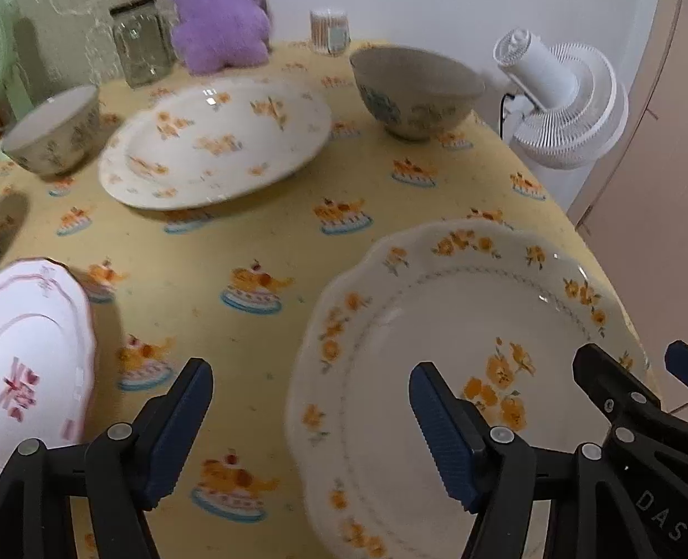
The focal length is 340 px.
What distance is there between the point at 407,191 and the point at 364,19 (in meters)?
0.45

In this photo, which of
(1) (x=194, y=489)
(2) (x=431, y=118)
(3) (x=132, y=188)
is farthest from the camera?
(2) (x=431, y=118)

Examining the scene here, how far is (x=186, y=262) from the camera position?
0.692 ft

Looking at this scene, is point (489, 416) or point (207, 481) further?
point (489, 416)

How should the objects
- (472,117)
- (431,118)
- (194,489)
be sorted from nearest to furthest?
(194,489), (431,118), (472,117)

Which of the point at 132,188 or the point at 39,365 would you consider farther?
the point at 132,188

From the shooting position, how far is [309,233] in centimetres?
23.0

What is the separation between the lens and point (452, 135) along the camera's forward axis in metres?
0.32

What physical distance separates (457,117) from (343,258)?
163 millimetres

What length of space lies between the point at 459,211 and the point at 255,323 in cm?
17.5

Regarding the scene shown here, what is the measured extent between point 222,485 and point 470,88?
14.17 inches

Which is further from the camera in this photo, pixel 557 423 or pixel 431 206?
pixel 431 206

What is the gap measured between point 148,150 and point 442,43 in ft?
1.94

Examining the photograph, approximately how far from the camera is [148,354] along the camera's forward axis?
0.17 meters

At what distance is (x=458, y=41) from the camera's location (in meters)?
0.54

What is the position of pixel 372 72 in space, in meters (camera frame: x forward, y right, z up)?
(0.285, 0.032, 0.198)

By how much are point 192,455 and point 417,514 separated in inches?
4.52

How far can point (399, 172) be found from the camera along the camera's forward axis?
27.5 cm

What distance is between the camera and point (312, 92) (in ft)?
0.94

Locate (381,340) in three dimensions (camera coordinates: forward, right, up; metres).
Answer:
(0.175, 0.020, -0.031)

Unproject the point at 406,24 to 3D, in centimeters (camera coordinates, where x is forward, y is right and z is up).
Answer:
(49.8, 12.9, 47.1)

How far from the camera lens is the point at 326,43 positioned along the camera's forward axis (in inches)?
16.64

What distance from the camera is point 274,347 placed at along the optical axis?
183mm
